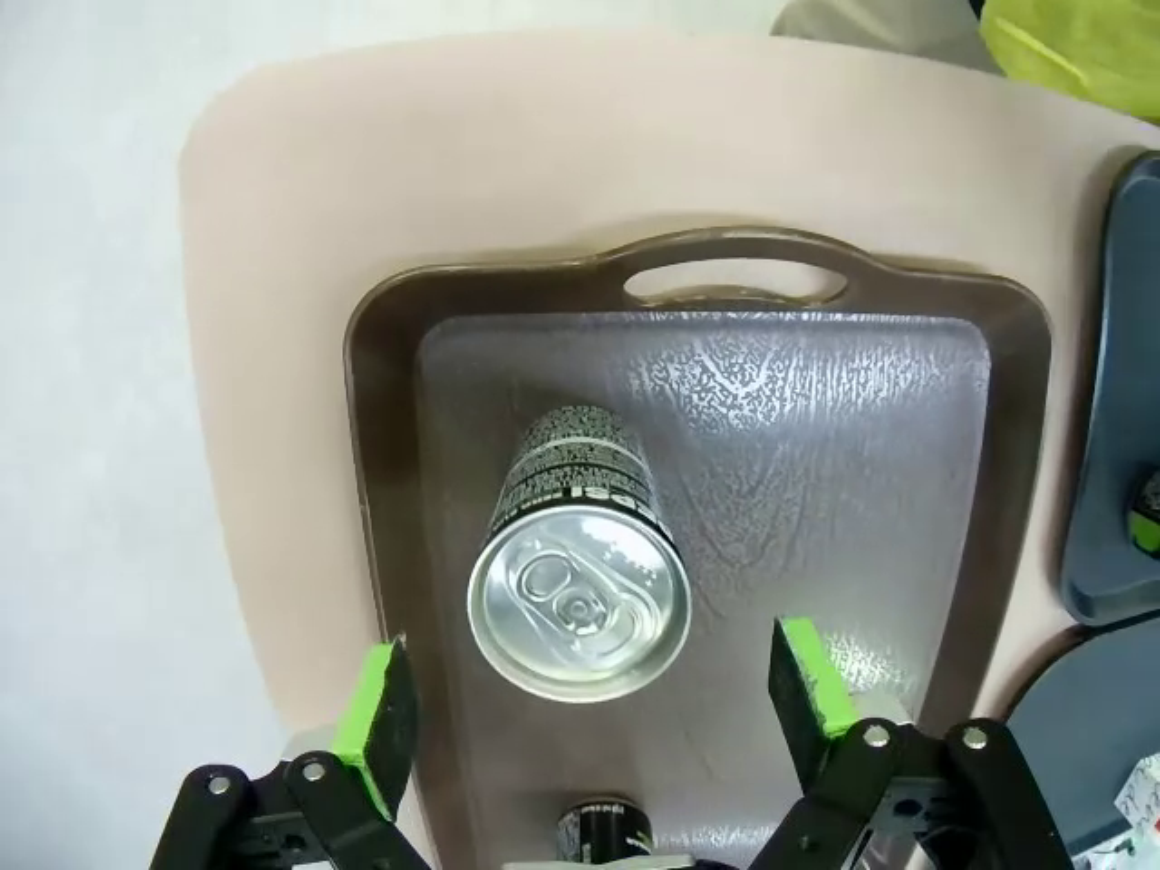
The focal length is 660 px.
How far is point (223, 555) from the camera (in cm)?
27.5
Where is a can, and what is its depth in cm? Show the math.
Position in the image: (577, 589)
Endpoints: (469, 595), (663, 525)
Size in the image = √((663 − 469)² + (595 − 525)²) = 206 px
Real size ≈ 4.7 cm
Distance from the camera = focal length × real size ÷ size in the image = 660 × 4.7 ÷ 206 = 15.1 cm
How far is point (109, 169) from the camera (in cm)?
22.6
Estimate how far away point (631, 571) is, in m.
0.146
